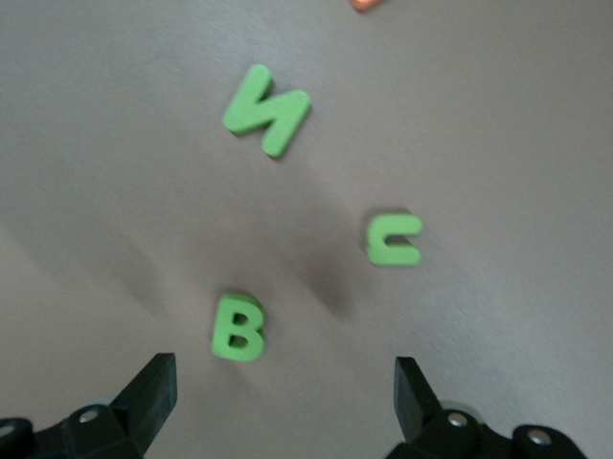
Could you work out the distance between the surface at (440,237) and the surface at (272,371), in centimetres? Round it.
11 cm

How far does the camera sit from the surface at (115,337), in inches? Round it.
8 in

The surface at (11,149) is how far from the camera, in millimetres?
177 mm

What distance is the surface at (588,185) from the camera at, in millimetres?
179 mm

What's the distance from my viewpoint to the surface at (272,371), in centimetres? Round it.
20 cm

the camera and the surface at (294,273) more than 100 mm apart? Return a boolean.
true

